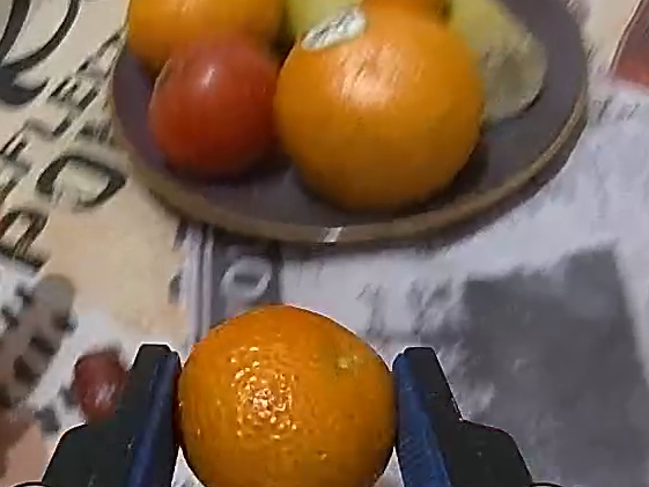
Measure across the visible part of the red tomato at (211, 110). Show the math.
True span ≈ 4.8 cm
Opposite edges: (210, 178), (214, 38)
Apparent span = √((214 − 210)² + (178 − 38)²) = 140 px
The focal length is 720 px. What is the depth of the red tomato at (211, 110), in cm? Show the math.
Distance from the camera = focal length × true span / apparent span = 720 × 4.8 / 140 = 24.7 cm
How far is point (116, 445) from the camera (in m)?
0.09
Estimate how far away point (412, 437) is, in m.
0.10
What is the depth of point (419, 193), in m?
0.22
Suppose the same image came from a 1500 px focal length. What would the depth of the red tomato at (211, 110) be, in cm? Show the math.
Distance from the camera = focal length × true span / apparent span = 1500 × 4.8 / 140 = 51.4 cm
